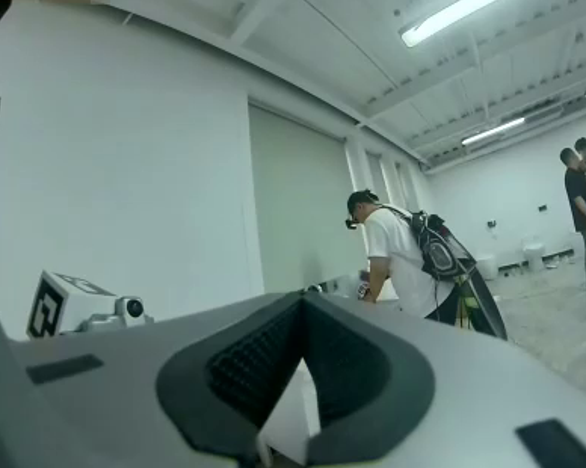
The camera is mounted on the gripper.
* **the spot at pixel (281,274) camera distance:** 1.72 m
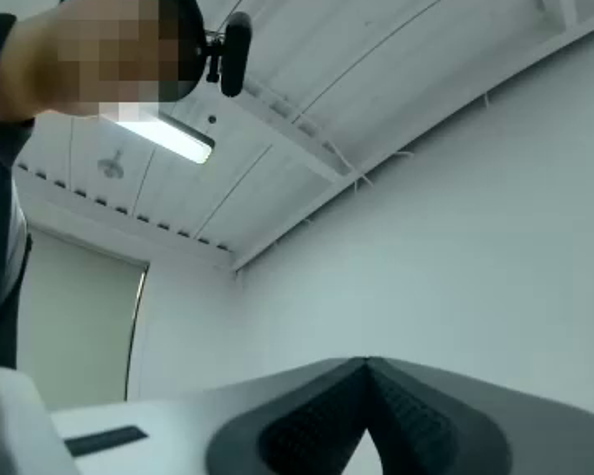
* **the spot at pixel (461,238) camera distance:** 1.13 m
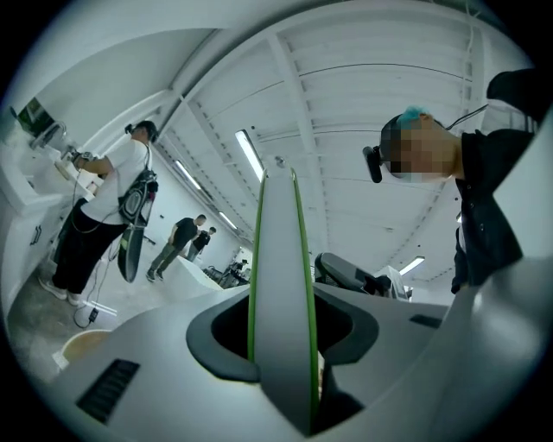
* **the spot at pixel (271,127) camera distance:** 1.67 m
